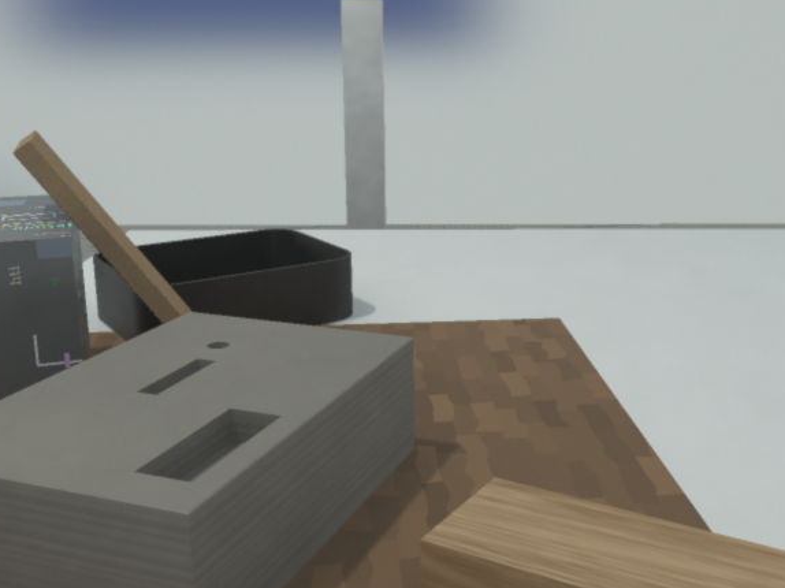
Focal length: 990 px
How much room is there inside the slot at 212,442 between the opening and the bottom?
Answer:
about 12 mm
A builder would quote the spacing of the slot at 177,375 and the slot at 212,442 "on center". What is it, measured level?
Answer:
about 62 mm
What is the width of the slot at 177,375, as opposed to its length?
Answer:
about 8 mm
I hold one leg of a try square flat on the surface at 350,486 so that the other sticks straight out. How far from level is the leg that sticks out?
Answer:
about 0°
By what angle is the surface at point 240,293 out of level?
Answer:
about 90°
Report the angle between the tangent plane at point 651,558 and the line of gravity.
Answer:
about 90°
